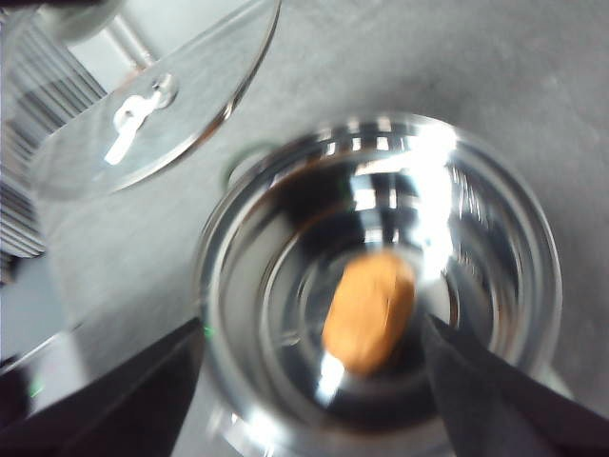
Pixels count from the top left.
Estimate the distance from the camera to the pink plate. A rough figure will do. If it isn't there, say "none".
none
